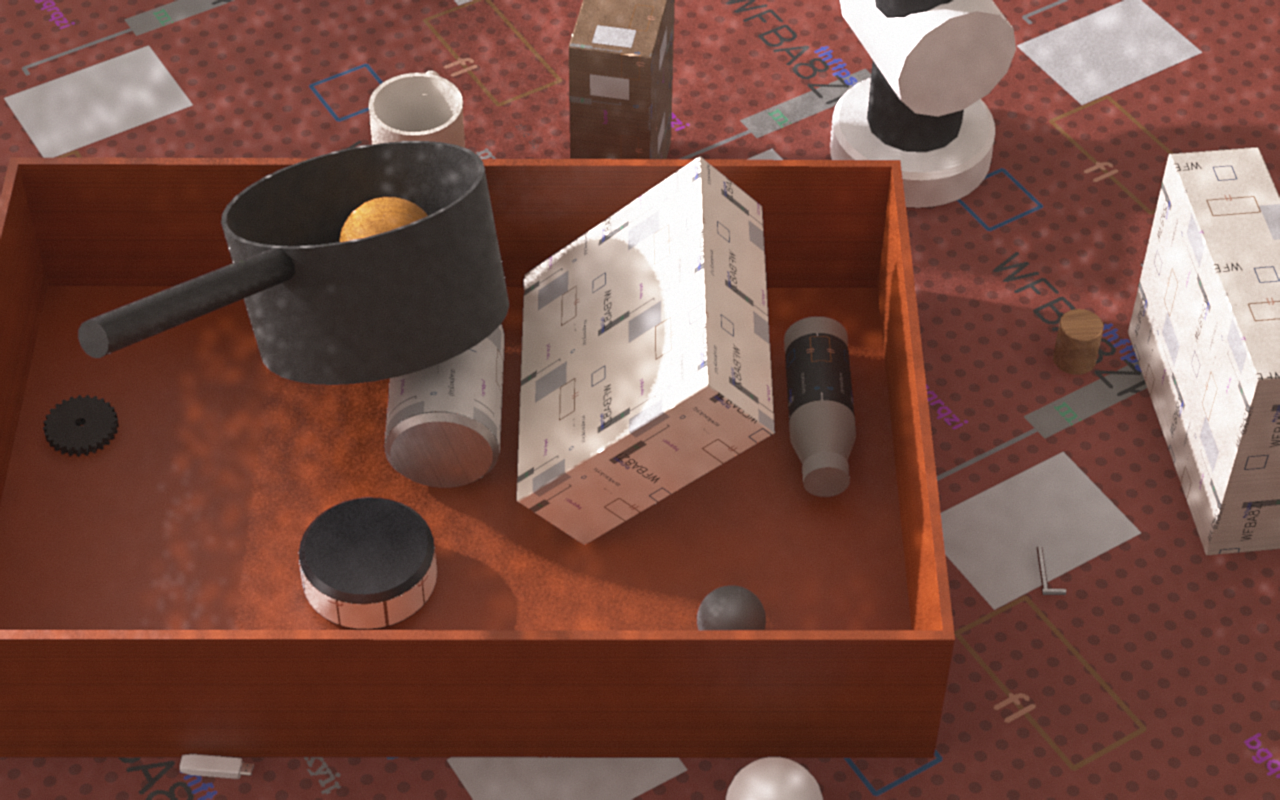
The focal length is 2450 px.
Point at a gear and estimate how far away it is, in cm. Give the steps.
Position in the image: (78, 436)
Opposite edges: (45, 434), (116, 417)
Size in pixels = sqrt((116 - 45)**2 + (434 - 417)**2) = 73 px
Actual size ~ 4.8 cm
Distance = focal length * actual size / size in pixels = 2450 * 4.8 / 73 = 161.1 cm
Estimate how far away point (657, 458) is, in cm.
151.7
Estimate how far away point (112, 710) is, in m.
1.437
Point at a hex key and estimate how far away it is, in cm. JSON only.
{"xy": [1044, 576], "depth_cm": 156.8}
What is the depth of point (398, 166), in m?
1.634
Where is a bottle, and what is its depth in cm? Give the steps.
Position in the image: (820, 402)
Opposite edges: (788, 409), (853, 404)
Size in pixels = sqrt((853 - 788)**2 + (409 - 404)**2) = 65 px
Actual size ~ 4.3 cm
Distance = focal length * actual size / size in pixels = 2450 * 4.3 / 65 = 162.1 cm
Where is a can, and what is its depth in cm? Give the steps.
Position in the image: (448, 417)
Opposite edges: (388, 403), (500, 407)
Size in pixels = sqrt((500 - 388)**2 + (407 - 403)**2) = 112 px
Actual size ~ 7.2 cm
Distance = focal length * actual size / size in pixels = 2450 * 7.2 / 112 = 157.5 cm
